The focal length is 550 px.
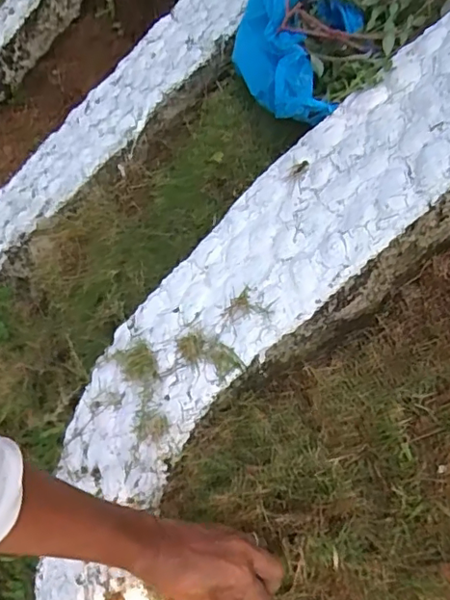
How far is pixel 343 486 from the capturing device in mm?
510

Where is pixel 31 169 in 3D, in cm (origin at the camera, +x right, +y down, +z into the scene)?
(-34.2, -23.1, 97.2)

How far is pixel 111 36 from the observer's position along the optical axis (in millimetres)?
1276

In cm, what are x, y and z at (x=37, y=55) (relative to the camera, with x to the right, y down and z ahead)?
(-45.0, -58.6, 132.3)

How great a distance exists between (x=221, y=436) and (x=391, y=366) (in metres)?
0.194

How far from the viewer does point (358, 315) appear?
573mm

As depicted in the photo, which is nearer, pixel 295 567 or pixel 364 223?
pixel 295 567

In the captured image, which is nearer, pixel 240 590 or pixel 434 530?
pixel 240 590

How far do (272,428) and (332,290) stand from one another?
0.159 meters

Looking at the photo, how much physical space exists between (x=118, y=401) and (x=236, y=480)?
0.169m

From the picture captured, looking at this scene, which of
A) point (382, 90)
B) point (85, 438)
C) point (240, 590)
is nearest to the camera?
point (240, 590)

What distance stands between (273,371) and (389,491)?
164mm

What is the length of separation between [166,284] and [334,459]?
10.62 inches

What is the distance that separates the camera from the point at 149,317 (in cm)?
63.6

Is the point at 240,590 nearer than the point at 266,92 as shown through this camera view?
Yes

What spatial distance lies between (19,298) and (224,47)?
58.2 centimetres

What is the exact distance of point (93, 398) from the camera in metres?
0.645

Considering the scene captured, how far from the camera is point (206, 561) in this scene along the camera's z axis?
433mm

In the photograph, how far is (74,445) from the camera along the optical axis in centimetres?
63.9

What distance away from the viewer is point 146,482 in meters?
0.567

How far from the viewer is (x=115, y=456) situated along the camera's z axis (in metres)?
0.600

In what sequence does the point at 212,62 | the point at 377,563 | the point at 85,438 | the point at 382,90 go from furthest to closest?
1. the point at 212,62
2. the point at 85,438
3. the point at 382,90
4. the point at 377,563

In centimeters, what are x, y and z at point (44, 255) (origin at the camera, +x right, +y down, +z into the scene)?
(-30.9, -7.6, 94.2)
